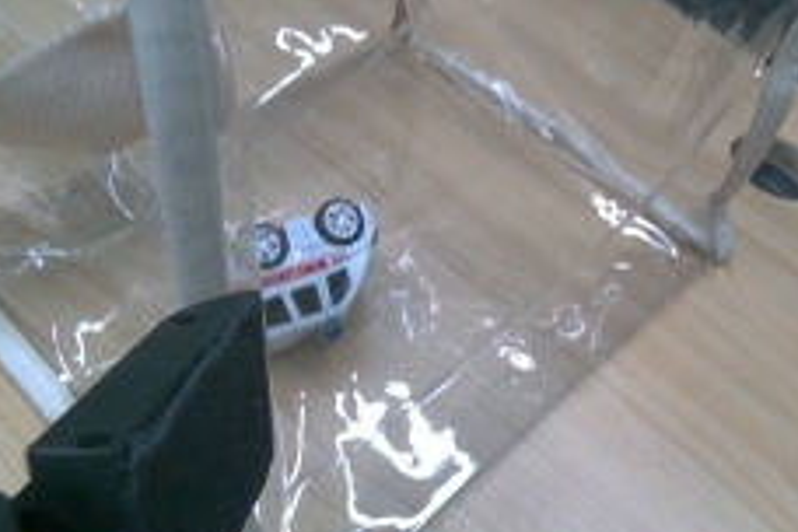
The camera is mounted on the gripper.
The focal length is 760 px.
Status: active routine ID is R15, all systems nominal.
How wide does the hand have to open to take the car at [313, 267]? 3.6 centimetres.
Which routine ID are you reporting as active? The active routine ID is R15.
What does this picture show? It shows a small white toy vehicle lying upside down, seen with clear plastic around it on a wood-grain surface.
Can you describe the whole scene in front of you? A clear plastic bag or case with pale edging rests on a light wood-grain surface, with bright reflections across it. A white toy vehicle with a red stripe lies overturned near the middle. A dark gripper part reaches in from the lower left, and a pale upright strip and a beige object are at the upper left.
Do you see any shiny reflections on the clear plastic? Yes, there are bright reflections on the plastic.
